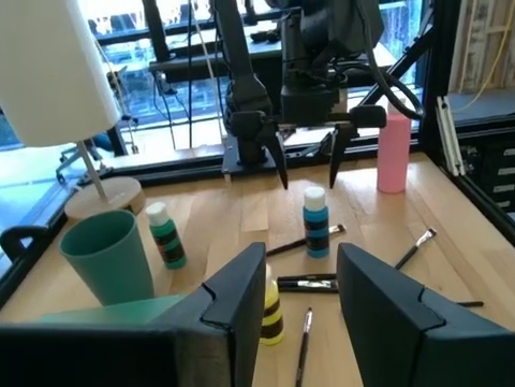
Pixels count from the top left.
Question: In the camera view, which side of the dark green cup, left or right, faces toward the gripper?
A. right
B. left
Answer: A

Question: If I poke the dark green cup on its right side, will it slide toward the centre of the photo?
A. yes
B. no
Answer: B

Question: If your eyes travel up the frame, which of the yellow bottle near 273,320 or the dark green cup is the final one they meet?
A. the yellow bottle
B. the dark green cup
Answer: B

